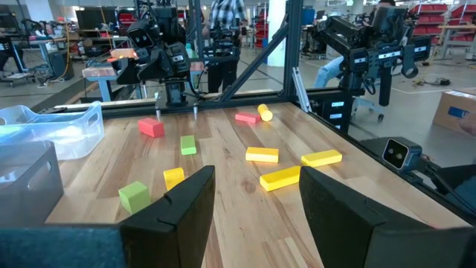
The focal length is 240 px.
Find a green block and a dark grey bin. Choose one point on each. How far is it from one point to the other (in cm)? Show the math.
Green block: at (134, 196), depth ≈ 33.2 cm
Dark grey bin: at (30, 177), depth ≈ 29.5 cm
Difference across the image ≈ 11.9 cm
Depth difference = 33.2 − 29.5 = 3.7 cm
Total distance = √(difference across the image² + depth difference²) = √(11.9² + 3.7²) = 12.5 cm
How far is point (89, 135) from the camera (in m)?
0.50
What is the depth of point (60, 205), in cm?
35.5
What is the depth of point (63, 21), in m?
3.58
